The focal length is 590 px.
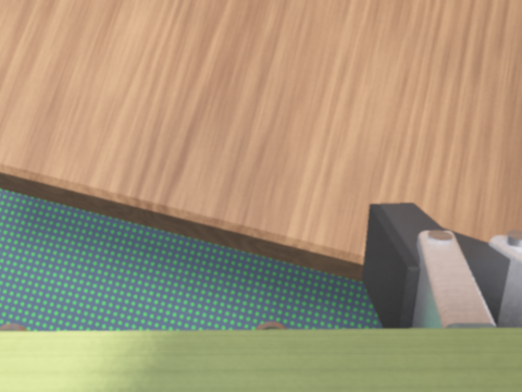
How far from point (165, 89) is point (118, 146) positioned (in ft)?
0.073

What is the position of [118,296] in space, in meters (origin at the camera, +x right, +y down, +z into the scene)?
(-0.227, 0.161, 0.940)

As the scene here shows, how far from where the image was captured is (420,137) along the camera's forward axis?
0.571ft

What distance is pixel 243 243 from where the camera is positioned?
17.9cm

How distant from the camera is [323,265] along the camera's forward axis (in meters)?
0.180

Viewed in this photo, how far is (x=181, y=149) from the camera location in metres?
0.171

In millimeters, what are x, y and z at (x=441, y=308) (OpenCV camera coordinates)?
(27, 17, 91)

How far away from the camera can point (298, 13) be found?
0.604 feet

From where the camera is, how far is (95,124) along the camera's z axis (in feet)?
0.564

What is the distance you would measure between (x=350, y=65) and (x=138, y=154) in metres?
0.069

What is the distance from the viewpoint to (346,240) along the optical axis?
0.165 m

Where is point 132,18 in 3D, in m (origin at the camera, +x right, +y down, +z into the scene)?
(-0.040, -0.055, 0.182)

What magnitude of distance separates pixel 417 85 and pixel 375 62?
0.046 ft

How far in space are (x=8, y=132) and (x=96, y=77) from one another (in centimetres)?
3.0

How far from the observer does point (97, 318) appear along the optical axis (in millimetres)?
929

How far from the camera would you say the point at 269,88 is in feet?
0.580

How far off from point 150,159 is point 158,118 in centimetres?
1.3
